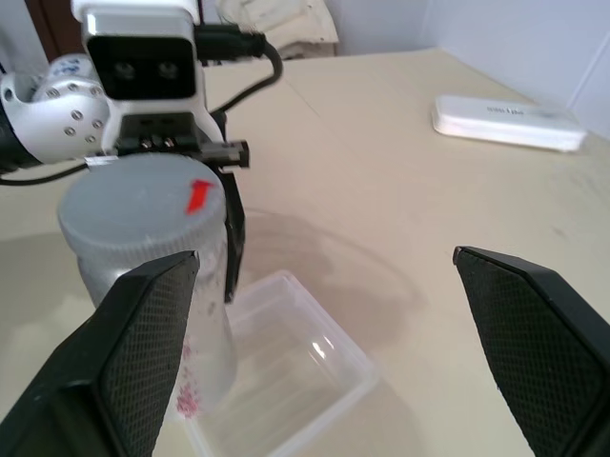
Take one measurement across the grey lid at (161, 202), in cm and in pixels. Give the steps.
Actual size ≈ 5.2 cm
Edges: (62, 229), (221, 186)
Size in pixels = √((221 − 62)² + (229 − 186)²) = 165 px
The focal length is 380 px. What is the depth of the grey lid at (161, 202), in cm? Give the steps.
Depth = focal length × actual size / size in pixels = 380 × 5.2 / 165 = 12.0 cm
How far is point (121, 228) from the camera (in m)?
0.115
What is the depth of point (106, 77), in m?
0.166
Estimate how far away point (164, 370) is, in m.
0.077
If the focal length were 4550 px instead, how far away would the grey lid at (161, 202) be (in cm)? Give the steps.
Depth = focal length × actual size / size in pixels = 4550 × 5.2 / 165 = 143.4 cm
